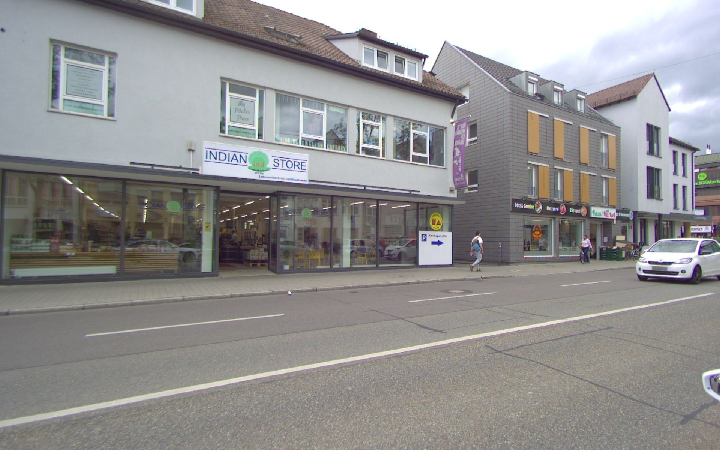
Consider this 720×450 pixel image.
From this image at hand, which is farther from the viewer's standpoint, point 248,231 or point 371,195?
point 248,231

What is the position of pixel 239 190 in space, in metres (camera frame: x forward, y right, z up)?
(13.89, -4.62, 1.34)

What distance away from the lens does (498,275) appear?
14.0 meters

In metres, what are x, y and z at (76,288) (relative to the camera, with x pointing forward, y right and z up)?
(9.30, -7.21, -1.48)

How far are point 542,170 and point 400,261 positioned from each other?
10712mm

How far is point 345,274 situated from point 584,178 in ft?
62.1

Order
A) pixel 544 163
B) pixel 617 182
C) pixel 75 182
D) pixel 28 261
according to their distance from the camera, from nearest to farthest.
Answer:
pixel 28 261
pixel 75 182
pixel 544 163
pixel 617 182

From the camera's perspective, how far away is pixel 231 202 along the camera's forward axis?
2045 centimetres

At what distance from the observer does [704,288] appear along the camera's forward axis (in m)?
9.88

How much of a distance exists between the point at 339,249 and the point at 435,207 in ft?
19.0

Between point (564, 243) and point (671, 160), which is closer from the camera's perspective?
point (564, 243)

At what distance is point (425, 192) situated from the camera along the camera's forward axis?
1716 cm

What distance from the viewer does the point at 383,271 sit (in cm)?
1456

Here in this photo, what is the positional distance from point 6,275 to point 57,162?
3.36 meters

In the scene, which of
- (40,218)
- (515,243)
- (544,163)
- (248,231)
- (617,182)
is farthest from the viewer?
(248,231)

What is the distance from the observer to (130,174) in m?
11.1

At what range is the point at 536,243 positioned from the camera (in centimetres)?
2239

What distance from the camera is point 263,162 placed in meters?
12.3

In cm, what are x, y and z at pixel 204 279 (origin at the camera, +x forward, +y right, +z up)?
(1116, -477, -150)

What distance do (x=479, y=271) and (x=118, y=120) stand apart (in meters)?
13.2

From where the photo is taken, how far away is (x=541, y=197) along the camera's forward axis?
70.0 ft

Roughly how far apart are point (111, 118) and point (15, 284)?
5.00m

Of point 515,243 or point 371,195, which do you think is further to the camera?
point 515,243
